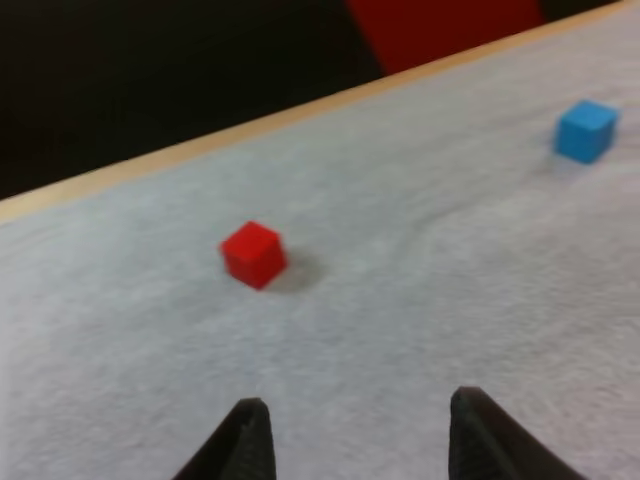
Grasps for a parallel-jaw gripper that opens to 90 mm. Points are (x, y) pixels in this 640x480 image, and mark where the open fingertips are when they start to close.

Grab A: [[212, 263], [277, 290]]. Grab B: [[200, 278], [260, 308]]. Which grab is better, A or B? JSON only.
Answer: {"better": "A", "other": "misses"}

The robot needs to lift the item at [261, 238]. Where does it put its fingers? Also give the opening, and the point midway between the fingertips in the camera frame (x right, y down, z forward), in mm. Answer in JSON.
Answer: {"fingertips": [[213, 259], [306, 252]], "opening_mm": 86, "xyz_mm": [-65, 5, 543]}

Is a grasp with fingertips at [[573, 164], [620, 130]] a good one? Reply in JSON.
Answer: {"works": true}

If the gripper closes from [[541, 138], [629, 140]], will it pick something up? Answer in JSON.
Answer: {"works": true}

